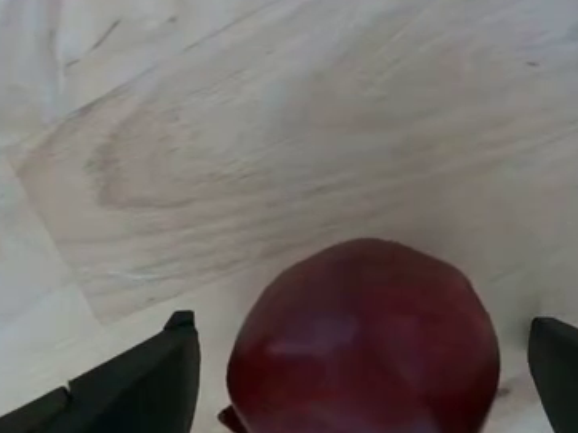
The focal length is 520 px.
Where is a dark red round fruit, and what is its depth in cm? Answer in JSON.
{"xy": [363, 376], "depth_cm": 7.5}
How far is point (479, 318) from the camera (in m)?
0.09
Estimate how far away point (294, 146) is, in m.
0.10
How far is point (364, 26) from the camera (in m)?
0.10
